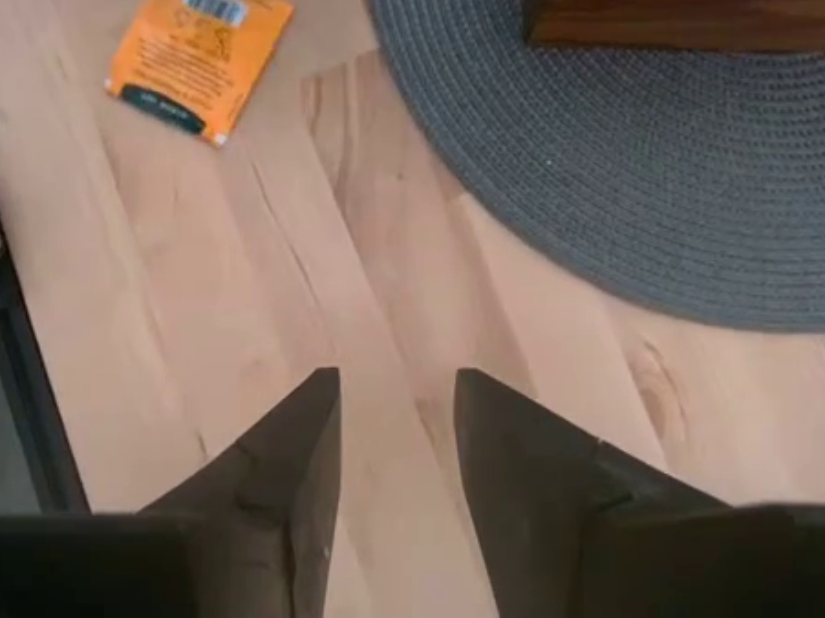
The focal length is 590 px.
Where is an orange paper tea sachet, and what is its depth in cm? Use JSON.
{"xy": [203, 31], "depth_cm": 27.7}
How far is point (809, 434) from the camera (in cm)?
25.0
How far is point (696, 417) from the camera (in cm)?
25.2
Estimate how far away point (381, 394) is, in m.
0.258
